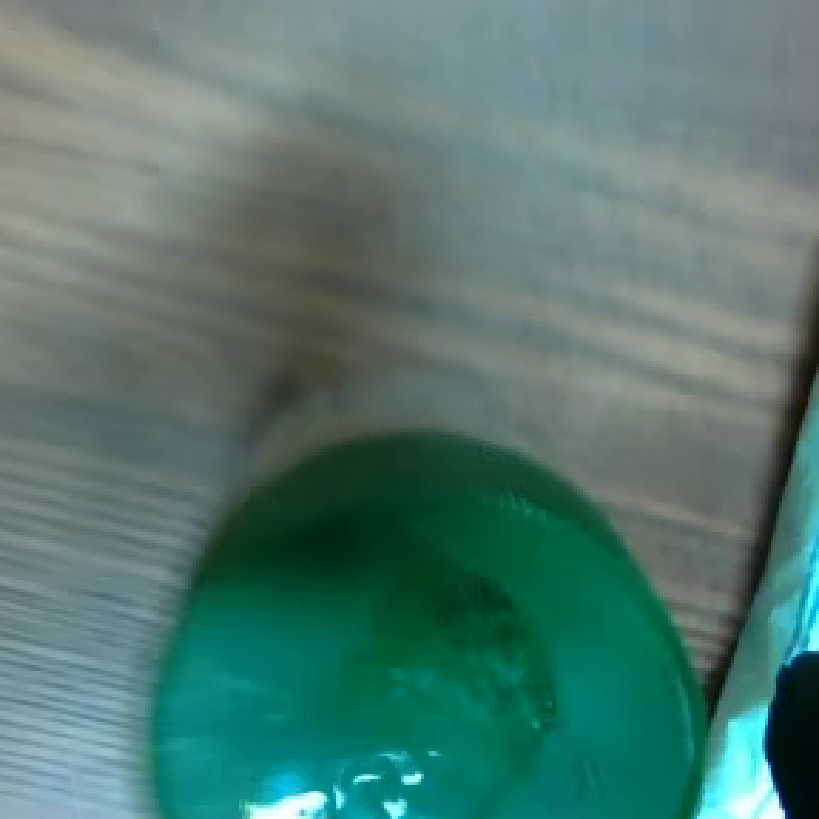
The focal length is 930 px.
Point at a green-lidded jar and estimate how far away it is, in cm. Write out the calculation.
Pixel: (427, 718)
Opposite edges: (177, 629), (672, 629)
Span in the image = 672 - 177 = 495 px
Real span ≈ 5.5 cm
Distance from the camera = focal length · real span / span in the image = 930 · 5.5 / 495 = 10.3 cm
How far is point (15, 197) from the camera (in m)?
0.18
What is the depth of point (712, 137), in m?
0.18
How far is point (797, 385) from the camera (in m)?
0.18
